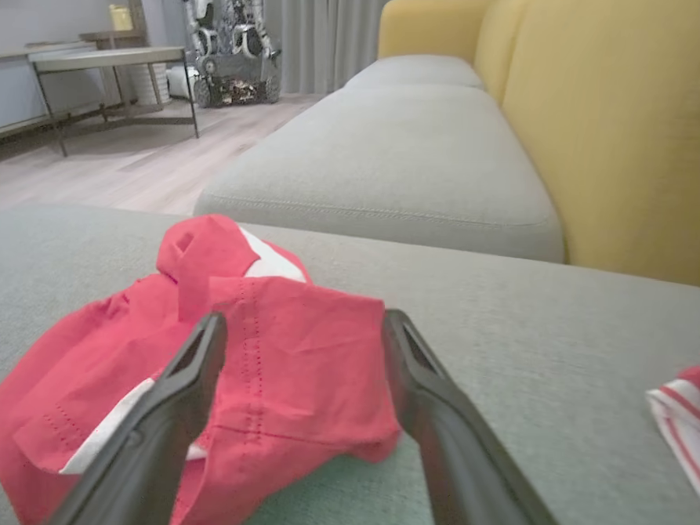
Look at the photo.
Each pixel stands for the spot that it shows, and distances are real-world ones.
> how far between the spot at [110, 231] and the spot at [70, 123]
Approx. 9 feet
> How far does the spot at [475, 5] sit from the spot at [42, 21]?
Approx. 9 feet
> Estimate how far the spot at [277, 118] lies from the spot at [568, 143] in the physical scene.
Approx. 8 feet
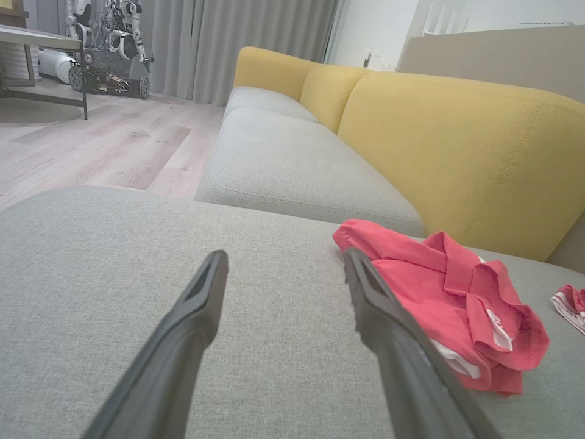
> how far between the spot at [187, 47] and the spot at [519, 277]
Approx. 12 feet
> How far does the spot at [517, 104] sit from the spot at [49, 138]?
Approx. 6 feet
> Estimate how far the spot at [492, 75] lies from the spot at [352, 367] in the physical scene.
Approx. 4 feet
